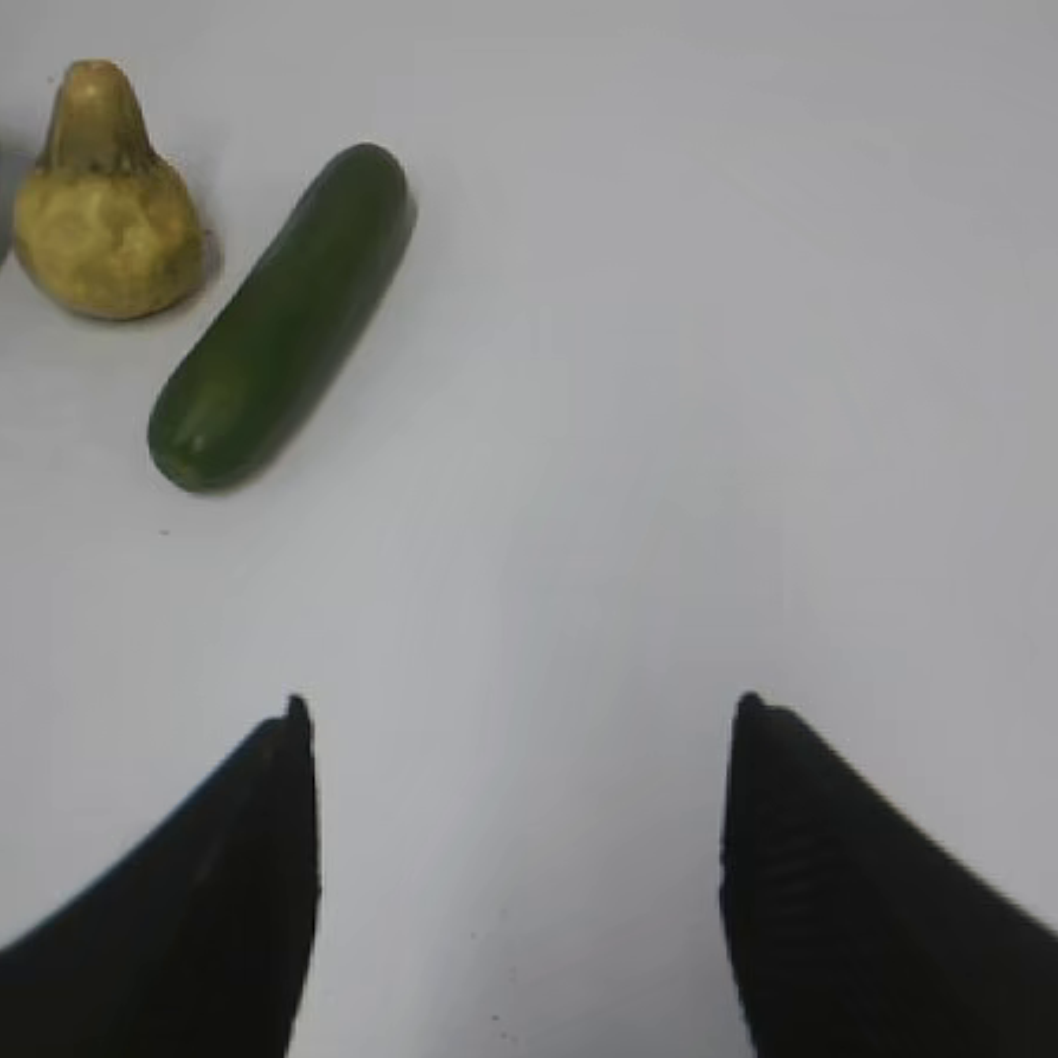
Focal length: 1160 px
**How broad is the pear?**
6.2 centimetres, roughly.

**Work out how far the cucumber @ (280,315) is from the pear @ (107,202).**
Just about 7.4 centimetres.

